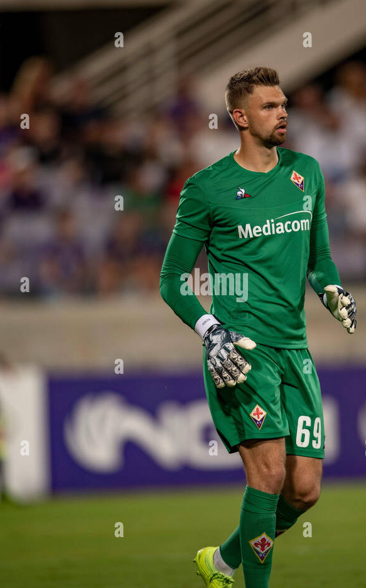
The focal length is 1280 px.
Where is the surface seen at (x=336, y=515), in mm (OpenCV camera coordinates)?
(1294, 1862, 10701)

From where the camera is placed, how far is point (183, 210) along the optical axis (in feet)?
18.3

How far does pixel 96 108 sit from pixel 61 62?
2736mm

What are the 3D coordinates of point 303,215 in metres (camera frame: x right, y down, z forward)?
(0.53, -0.35, 5.62)

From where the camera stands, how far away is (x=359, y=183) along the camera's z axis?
14.3 m

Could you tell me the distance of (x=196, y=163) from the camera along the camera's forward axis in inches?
561

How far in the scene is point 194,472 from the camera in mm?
12841

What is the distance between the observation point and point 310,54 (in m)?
17.0

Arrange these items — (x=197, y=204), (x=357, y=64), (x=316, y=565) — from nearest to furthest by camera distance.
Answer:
(x=197, y=204)
(x=316, y=565)
(x=357, y=64)

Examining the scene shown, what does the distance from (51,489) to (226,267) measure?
7.62m

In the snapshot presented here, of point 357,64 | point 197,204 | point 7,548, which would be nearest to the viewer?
point 197,204

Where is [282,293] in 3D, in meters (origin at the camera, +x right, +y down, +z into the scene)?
(0.43, 0.00, 5.53)

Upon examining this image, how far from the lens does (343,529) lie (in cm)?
987

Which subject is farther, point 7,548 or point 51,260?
point 51,260

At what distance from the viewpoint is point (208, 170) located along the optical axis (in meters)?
5.62

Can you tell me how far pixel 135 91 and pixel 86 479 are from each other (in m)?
5.75

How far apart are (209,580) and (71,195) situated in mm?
8854

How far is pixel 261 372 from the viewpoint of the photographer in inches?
213

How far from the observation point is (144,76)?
1669 cm

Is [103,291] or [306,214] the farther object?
[103,291]

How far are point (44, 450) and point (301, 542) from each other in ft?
13.0

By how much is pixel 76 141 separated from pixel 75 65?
3.37m

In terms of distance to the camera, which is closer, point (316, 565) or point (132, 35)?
point (316, 565)
